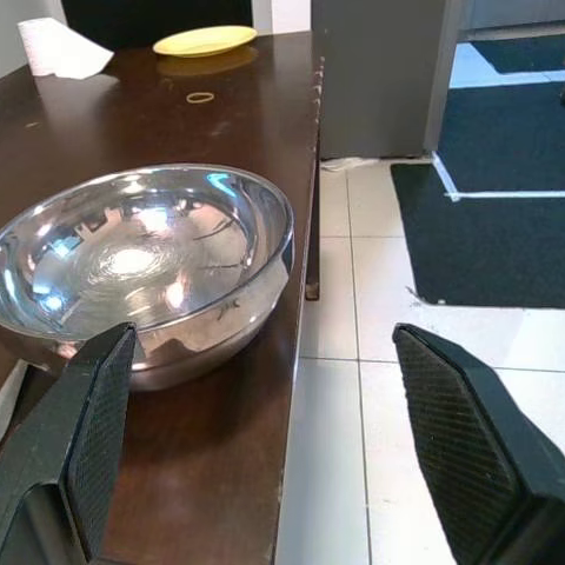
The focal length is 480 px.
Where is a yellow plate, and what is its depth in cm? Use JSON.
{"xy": [204, 41], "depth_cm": 94.5}
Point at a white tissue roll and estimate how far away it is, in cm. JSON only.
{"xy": [60, 48], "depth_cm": 91.0}
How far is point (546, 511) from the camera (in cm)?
6.4
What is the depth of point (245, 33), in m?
0.93
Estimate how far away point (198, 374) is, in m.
0.22
